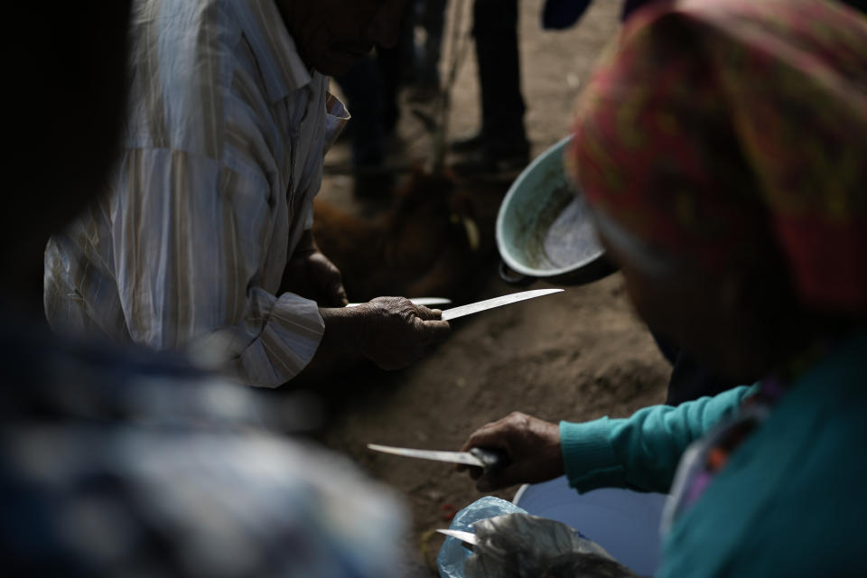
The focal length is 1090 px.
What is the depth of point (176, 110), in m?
1.241
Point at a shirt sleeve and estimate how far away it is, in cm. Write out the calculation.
Pixel: (209, 266)
Endpoints: (133, 151), (283, 382)
Span in the image = √((283 - 133)² + (382 - 151)²) = 275 px
Real span ≈ 32.1 cm
Depth = focal length · real span / span in the image = 1090 · 32.1 / 275 = 127.2 cm
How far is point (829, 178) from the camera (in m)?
0.899
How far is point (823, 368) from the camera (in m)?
0.943
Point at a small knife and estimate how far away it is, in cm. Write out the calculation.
Pixel: (447, 456)
Endpoints: (368, 447), (505, 461)
Span in the image = √((505 - 368)² + (461 - 447)²) = 138 px
Real span ≈ 16.3 cm
Depth = focal length · real span / span in the image = 1090 · 16.3 / 138 = 128.7 cm
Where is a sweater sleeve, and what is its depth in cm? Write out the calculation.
Pixel: (639, 443)
Endpoints: (567, 470), (755, 386)
Span in the image = √((755 - 567)² + (470 - 386)²) = 206 px
Real span ≈ 23.8 cm
Depth = focal length · real span / span in the image = 1090 · 23.8 / 206 = 125.9 cm
